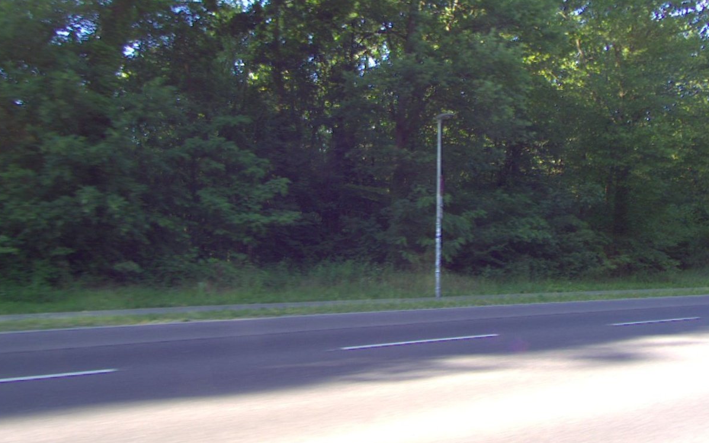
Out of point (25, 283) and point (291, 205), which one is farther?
point (291, 205)

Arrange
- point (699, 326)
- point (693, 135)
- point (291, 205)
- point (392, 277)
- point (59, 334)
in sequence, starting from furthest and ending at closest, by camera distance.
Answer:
1. point (693, 135)
2. point (291, 205)
3. point (392, 277)
4. point (699, 326)
5. point (59, 334)

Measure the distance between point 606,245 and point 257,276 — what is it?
71.1 ft

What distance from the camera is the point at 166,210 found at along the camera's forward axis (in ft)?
55.3

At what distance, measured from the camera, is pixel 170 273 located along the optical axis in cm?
1594

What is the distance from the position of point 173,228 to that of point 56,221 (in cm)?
427

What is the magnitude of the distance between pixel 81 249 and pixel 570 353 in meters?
12.2

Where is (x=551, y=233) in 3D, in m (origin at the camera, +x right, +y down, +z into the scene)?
(7.96, 0.50, 24.70)

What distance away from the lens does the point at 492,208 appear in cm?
2420

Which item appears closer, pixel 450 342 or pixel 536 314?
pixel 450 342

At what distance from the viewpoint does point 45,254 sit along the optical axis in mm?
13866

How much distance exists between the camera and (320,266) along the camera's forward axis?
704 inches

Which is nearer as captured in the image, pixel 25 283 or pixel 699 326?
pixel 699 326

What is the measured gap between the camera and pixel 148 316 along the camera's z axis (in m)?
9.72

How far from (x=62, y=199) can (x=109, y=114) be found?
2462 mm

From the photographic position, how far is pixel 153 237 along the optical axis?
1644 centimetres

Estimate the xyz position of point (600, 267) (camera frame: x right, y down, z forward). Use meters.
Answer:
(10.43, 1.91, 26.05)

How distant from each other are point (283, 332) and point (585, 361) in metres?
3.97

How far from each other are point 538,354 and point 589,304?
6.56m

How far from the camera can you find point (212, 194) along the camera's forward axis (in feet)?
54.5

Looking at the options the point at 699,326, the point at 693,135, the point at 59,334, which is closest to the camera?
the point at 59,334

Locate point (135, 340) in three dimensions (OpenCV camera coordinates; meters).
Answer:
(-2.88, 1.51, 7.40)

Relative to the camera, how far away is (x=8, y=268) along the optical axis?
13157mm
